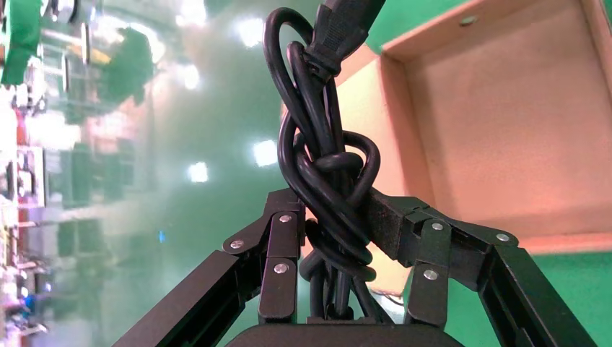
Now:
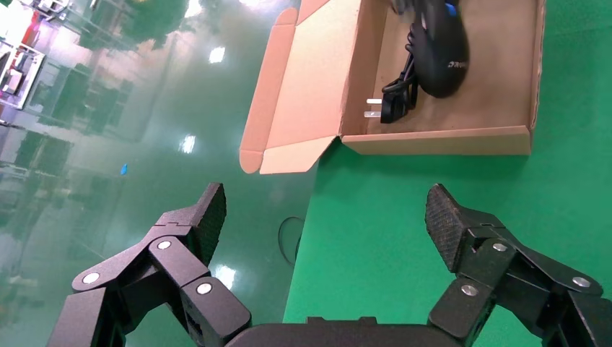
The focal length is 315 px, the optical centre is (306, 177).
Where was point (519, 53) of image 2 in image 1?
[572, 124]
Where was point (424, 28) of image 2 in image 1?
moved
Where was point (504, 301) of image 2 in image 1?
on the gripper
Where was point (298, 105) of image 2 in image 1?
hidden
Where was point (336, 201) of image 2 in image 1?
hidden
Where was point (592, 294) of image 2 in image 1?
on the gripper
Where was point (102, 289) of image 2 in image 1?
on the gripper
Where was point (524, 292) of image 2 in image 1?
on the gripper
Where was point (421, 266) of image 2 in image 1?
out of view
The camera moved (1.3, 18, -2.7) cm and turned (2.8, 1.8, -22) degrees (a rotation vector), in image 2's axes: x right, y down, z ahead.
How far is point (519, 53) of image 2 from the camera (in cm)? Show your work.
In image 1: (572, 124)
Lens distortion: small
Without the rotation = (572, 124) rotated by (-2.8, -1.8, 22) degrees = (553, 239)
Parallax in y = 239 - 53 = 186 px
Pixels from centre = 239 - 177 = 62 px
Depth = (focal length × move down - pixels from centre × move ahead) / parallax = (315 × 18 - 62 × (-2.7)) / 186 = (5670 - (-167.4)) / 186 = 5837.4 / 186 = 31.4 cm
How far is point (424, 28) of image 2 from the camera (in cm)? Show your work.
In image 1: it moved, so can't triangulate
Estimated depth ≈ 29.7 cm
